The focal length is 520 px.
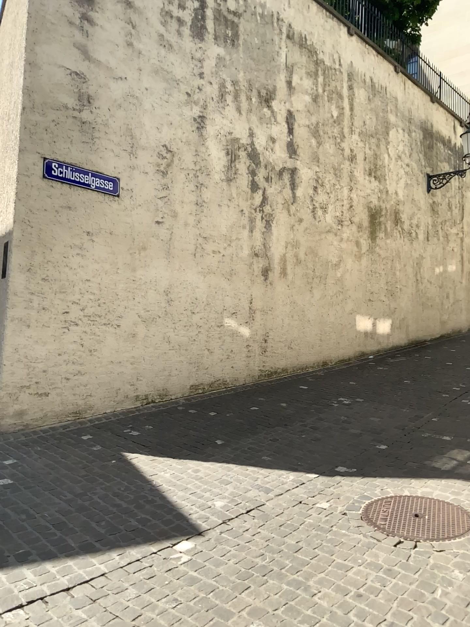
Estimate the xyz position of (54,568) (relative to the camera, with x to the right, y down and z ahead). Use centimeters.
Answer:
(-99, 139, 284)

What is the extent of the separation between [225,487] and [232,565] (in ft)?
3.84

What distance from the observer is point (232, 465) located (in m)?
4.55

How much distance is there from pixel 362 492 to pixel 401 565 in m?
1.07

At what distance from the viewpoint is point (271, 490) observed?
402 centimetres

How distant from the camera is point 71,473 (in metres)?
4.11

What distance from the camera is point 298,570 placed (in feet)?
9.29

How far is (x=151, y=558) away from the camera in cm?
296

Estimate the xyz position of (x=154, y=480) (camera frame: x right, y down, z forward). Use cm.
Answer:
(-64, 132, 408)

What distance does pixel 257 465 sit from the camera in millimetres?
4578

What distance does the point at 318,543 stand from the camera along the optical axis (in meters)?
3.13

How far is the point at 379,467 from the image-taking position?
14.7 ft

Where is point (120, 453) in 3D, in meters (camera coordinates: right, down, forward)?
(-1.02, 1.24, 4.58)

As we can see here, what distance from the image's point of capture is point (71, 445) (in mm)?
4723
